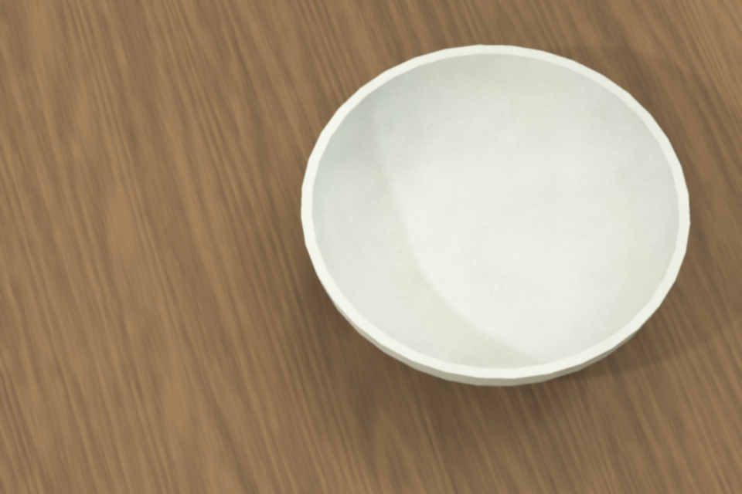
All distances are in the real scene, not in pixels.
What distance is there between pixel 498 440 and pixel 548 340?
0.112 ft

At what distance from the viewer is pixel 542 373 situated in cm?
71.1

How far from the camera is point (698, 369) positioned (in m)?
0.751

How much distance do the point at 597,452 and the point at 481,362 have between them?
0.043m

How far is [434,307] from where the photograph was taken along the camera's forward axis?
0.756m

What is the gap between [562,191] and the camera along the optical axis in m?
0.776

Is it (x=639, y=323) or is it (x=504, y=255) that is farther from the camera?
(x=504, y=255)

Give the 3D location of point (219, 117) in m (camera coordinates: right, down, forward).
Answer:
(-0.048, -0.041, 0.794)

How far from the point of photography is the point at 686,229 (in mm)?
735

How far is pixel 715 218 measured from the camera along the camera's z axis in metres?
0.777

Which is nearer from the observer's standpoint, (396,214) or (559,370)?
(559,370)

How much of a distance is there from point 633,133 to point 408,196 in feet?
0.234

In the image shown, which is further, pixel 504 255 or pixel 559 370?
pixel 504 255

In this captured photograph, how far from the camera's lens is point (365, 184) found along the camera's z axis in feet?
2.516

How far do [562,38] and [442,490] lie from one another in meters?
0.164

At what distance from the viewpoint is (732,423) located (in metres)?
0.742

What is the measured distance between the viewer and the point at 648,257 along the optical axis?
29.51 inches

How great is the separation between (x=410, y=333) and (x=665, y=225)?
0.082 meters

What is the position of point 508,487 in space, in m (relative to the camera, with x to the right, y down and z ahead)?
(0.040, 0.070, 0.731)

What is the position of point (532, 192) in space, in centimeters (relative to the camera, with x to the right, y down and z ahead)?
(5.0, -1.7, 77.7)

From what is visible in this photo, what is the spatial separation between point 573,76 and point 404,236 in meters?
0.071
